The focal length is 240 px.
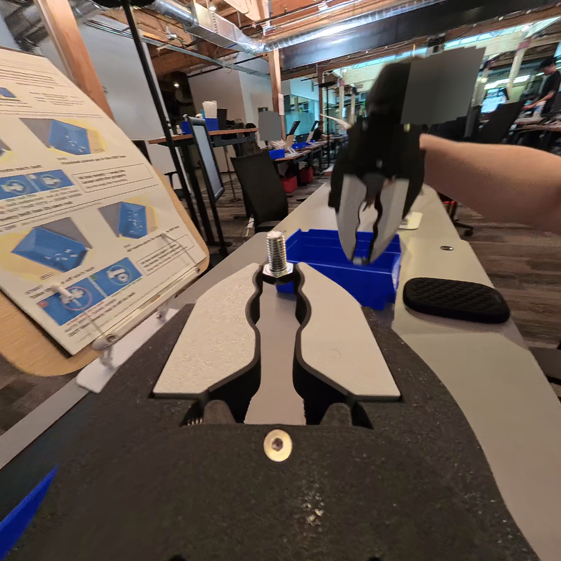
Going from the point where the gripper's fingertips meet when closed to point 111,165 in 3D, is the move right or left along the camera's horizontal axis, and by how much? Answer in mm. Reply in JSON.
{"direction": "left", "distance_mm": 279}

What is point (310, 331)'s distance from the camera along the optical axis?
0.08 metres

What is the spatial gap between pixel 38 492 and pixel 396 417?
32.8cm

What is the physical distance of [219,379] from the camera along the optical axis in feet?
0.22

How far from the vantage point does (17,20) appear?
2.66 meters

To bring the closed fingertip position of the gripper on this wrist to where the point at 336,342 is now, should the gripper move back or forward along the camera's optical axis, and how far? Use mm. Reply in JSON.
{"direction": "back", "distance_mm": 65}

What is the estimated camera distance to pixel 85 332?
30.9 centimetres

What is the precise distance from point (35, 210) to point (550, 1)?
7.09 metres

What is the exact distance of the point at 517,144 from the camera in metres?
3.72

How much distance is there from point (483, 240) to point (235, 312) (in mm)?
2908

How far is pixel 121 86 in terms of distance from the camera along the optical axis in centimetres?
417.4

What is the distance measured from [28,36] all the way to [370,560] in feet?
16.90

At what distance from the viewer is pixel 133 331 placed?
53.7 centimetres

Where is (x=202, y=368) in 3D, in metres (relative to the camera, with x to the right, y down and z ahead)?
(-0.023, 0.026, 0.069)

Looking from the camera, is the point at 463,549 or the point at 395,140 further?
the point at 395,140

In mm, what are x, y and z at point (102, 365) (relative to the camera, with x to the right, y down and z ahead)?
(-346, 166, 458)

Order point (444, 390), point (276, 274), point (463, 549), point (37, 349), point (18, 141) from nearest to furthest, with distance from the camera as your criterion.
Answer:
point (463, 549) < point (444, 390) < point (276, 274) < point (37, 349) < point (18, 141)

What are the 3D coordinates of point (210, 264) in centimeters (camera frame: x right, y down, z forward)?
(-68.2, -15.3, 230.5)

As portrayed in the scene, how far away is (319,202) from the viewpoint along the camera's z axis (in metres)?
1.47

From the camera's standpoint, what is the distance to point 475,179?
322mm

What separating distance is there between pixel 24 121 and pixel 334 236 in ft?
2.06

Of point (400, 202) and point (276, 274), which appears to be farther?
point (400, 202)

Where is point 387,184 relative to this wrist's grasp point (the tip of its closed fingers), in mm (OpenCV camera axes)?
(115, -94, 107)

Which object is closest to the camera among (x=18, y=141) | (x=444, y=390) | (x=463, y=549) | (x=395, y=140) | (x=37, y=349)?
(x=463, y=549)

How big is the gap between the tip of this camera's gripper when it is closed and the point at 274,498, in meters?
0.11

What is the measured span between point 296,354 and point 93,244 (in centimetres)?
39.2
